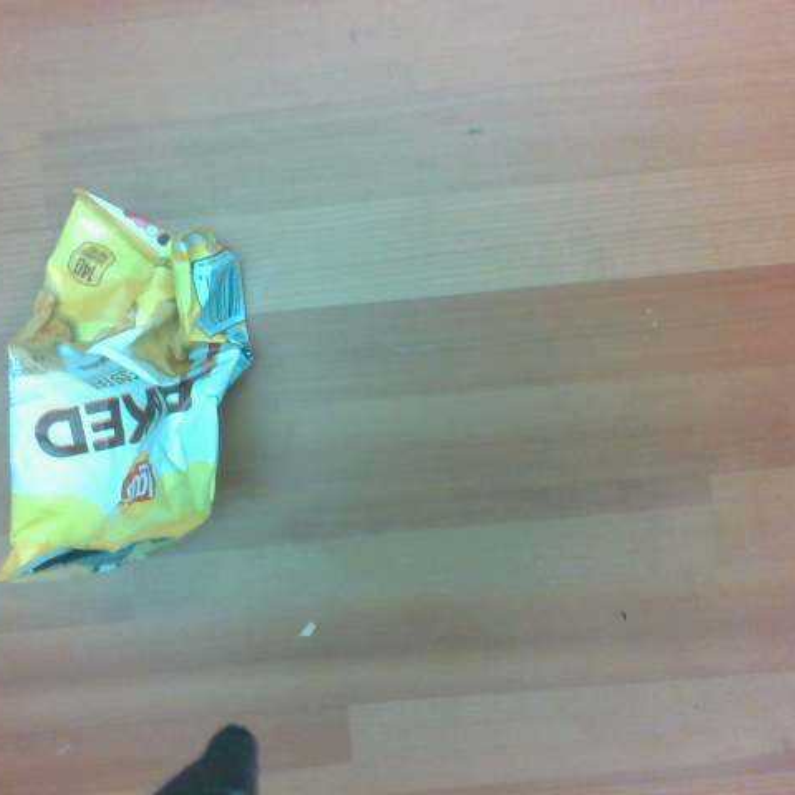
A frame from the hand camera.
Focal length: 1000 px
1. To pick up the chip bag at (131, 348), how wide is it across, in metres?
That'd be about 0.087 metres.
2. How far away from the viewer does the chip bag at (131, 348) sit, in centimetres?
The camera is 39.7 centimetres from the chip bag at (131, 348).
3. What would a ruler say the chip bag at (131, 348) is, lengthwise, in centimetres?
It's 14.7 centimetres long.
